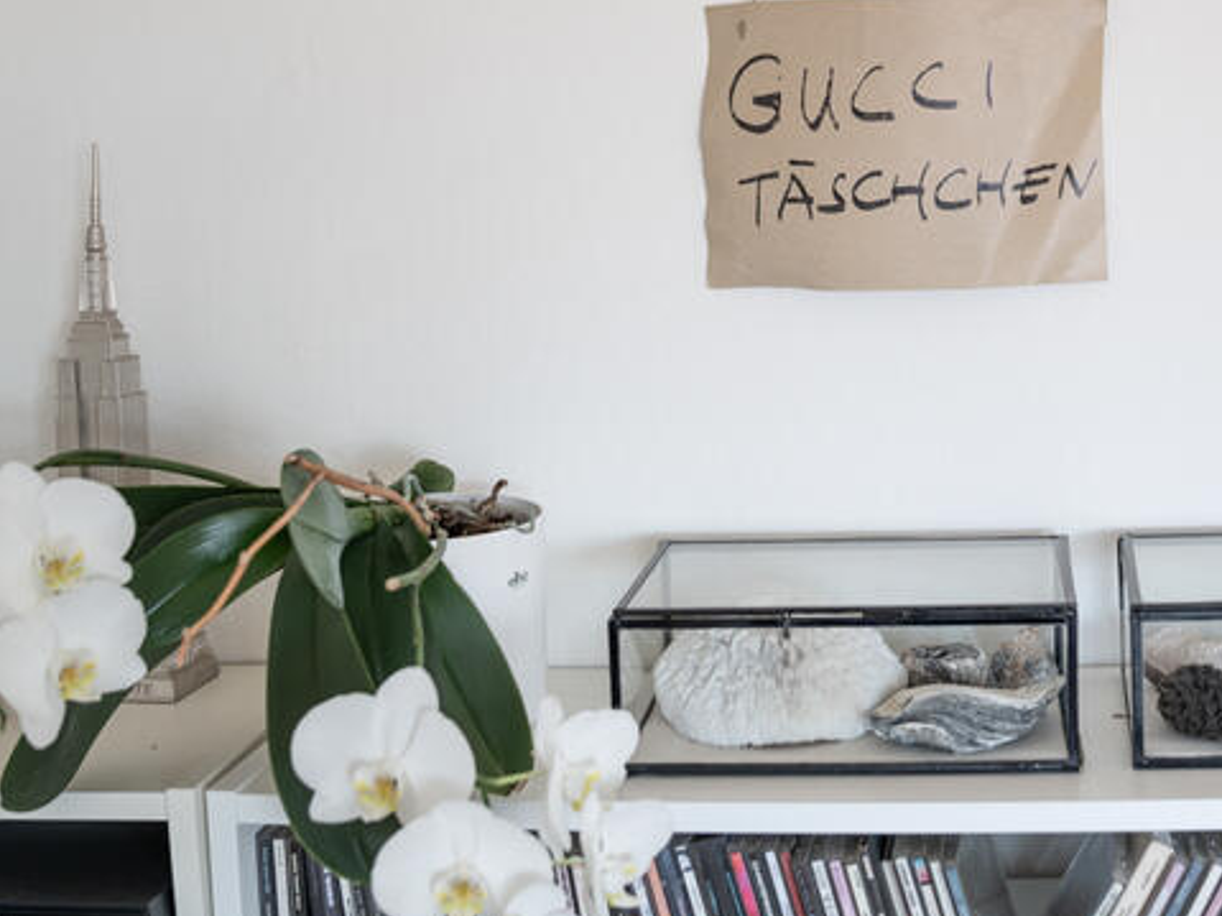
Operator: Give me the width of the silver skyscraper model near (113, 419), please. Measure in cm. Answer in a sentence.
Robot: The real width of the silver skyscraper model near (113, 419) is roughly 6.6 centimeters.
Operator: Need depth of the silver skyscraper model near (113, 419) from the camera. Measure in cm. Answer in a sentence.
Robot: The z-distance from the camera to the silver skyscraper model near (113, 419) is 132.7 centimeters.
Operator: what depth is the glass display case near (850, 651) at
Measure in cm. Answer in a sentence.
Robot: The camera is separated from the glass display case near (850, 651) by 121.5 centimeters.
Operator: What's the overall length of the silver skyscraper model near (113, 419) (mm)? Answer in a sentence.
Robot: In the real world, the longest dimension of the silver skyscraper model near (113, 419) is about 397 millimeters.
